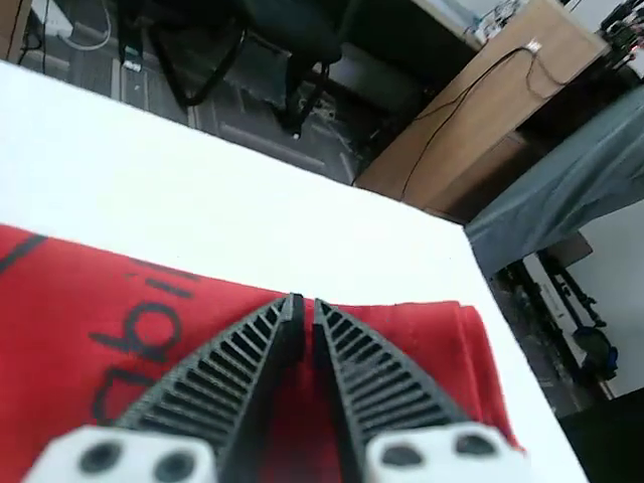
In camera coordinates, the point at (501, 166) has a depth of 59 in.
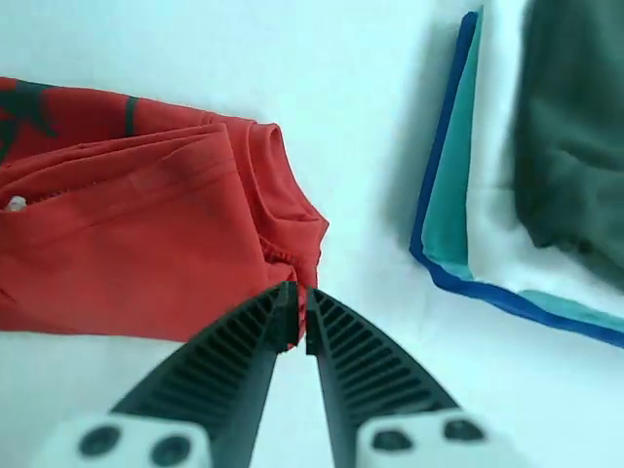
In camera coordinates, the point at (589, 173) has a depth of 6 in.
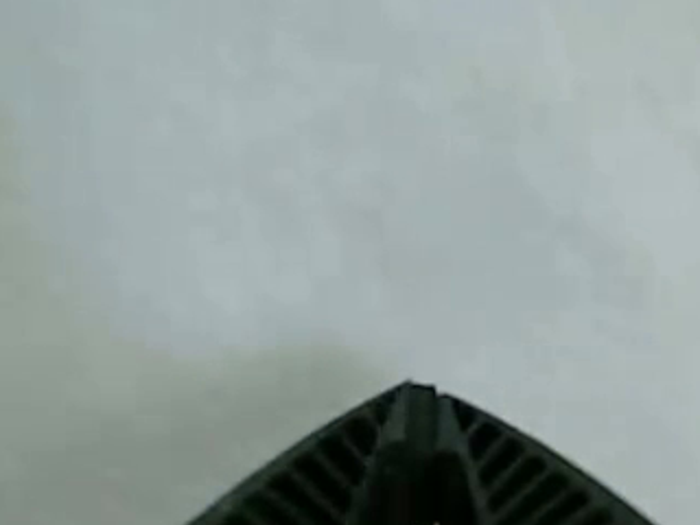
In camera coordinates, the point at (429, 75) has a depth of 6 in.
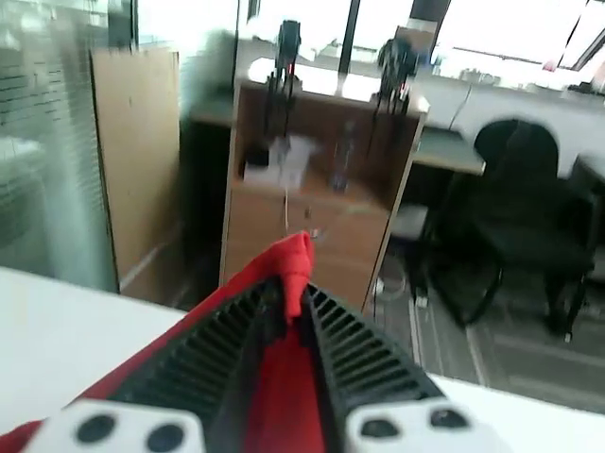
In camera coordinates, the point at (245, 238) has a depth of 62 in.
